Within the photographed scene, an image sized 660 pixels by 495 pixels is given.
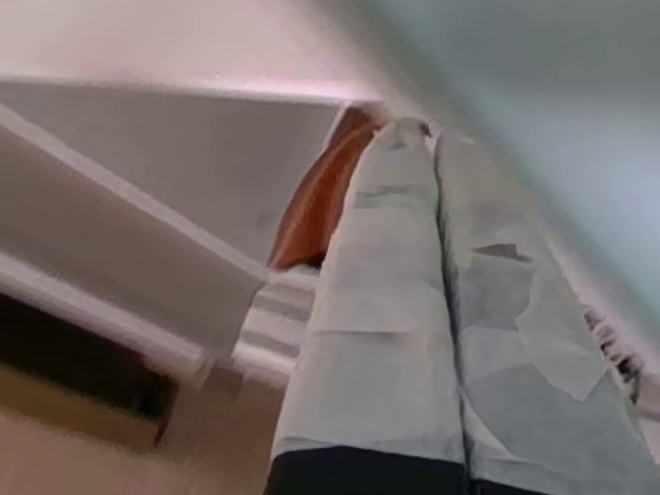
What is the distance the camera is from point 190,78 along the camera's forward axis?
455 millimetres

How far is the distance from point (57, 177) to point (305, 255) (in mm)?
253

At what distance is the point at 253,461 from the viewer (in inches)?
41.25

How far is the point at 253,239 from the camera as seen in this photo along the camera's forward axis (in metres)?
1.009

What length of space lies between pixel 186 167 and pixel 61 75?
378 mm

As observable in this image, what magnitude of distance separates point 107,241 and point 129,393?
31.6 centimetres

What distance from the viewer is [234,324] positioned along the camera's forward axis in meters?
1.033

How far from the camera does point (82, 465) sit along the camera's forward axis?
120.2cm

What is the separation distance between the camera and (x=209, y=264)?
3.281 ft

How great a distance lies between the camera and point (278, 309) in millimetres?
1021

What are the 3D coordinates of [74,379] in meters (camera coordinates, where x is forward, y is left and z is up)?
(1.088, 0.309, -0.159)

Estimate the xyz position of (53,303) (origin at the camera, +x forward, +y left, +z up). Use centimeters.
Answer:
(87.4, 26.9, -5.4)

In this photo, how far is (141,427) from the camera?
3.622 ft

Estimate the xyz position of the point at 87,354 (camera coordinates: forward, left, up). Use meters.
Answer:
(1.137, 0.306, -0.135)

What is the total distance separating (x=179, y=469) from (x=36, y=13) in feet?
2.160

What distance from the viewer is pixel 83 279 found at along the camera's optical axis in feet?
2.886
